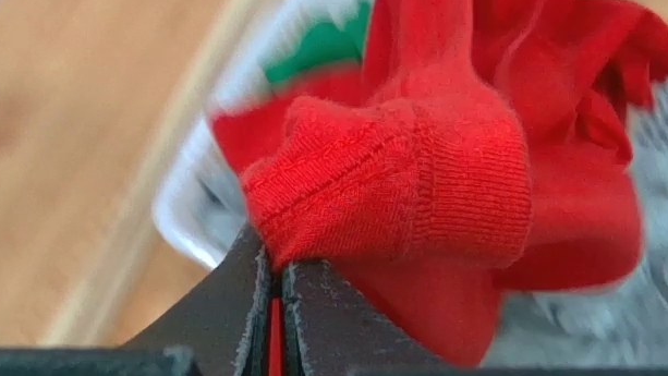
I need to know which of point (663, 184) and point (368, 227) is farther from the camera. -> point (663, 184)
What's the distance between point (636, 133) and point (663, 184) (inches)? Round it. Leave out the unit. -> 4
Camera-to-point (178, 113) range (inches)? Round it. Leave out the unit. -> 23
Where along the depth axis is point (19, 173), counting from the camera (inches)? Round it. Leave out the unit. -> 26
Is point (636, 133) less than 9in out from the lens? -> no
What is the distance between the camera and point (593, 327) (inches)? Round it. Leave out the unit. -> 16
